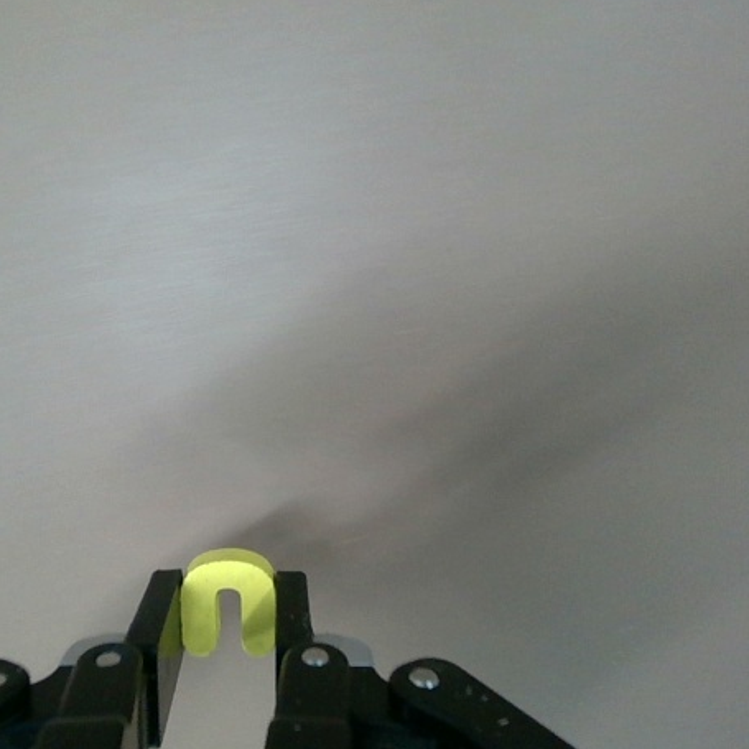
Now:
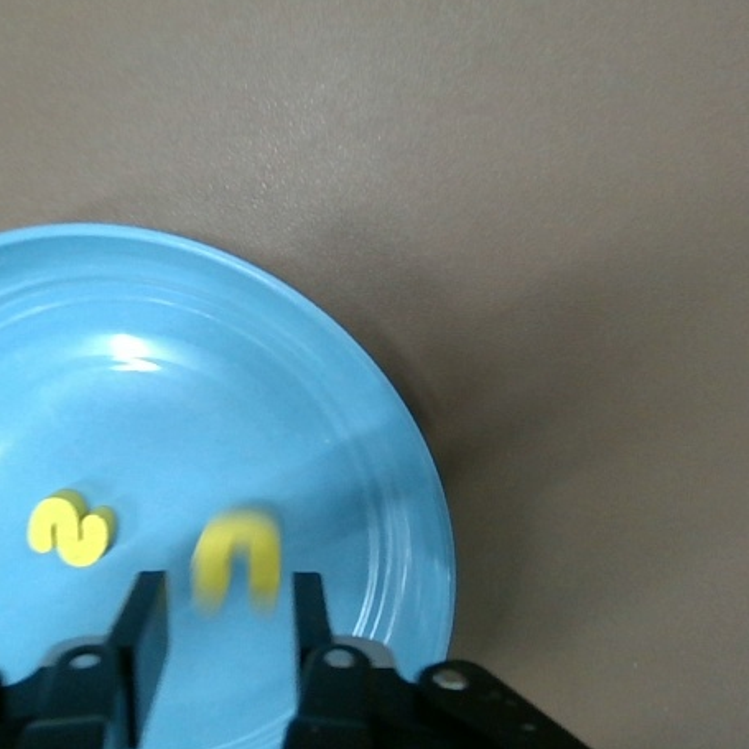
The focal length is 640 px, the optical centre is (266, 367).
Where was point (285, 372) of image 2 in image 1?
out of view
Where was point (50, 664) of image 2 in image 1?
on the gripper
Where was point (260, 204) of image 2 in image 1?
out of view
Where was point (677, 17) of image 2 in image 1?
out of view
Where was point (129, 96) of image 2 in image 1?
out of view
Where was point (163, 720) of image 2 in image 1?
out of view
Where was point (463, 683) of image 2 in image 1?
on the gripper
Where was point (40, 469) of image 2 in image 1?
out of view
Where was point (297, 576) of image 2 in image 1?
on the gripper
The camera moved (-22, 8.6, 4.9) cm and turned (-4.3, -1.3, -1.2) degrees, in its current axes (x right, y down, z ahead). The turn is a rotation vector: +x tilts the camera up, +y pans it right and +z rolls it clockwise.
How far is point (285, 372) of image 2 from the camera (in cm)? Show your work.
In image 1: out of view, so can't triangulate
Depth by eye ≈ 18.0 cm
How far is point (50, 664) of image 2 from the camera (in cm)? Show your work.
In image 1: it moves with the camera, so can't triangulate
Depth by eye ≈ 11.8 cm
